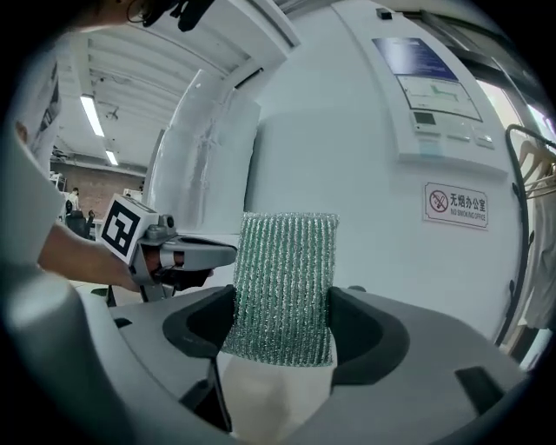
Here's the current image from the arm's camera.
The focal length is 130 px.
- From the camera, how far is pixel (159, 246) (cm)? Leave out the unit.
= 12.6
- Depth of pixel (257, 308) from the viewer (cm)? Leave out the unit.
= 7.7
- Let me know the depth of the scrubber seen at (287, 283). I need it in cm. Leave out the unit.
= 8.2
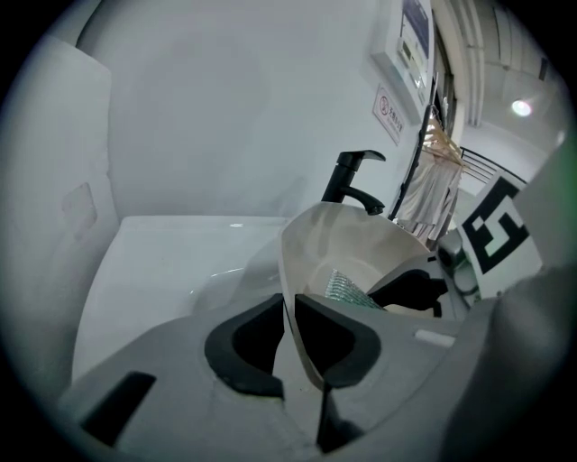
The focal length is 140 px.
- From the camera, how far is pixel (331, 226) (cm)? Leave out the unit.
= 23.4
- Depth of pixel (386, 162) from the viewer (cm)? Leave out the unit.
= 43.6
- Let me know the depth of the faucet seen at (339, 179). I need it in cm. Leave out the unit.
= 22.2
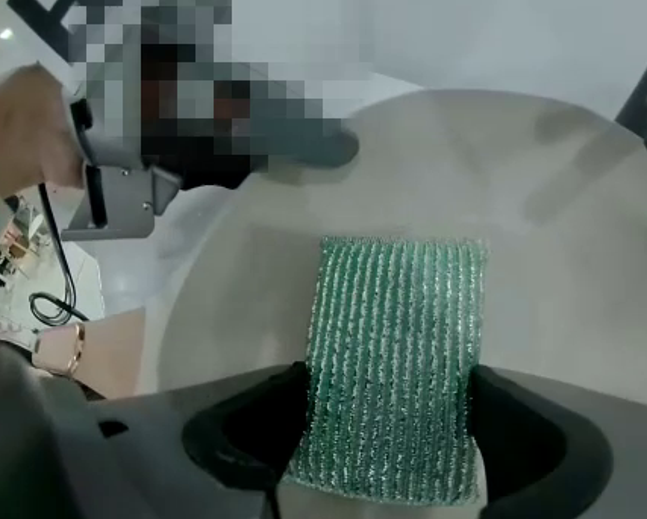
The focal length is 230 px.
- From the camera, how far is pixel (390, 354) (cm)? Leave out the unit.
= 8.0
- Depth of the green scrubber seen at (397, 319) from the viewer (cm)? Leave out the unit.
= 8.3
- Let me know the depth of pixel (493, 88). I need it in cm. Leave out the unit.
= 18.8
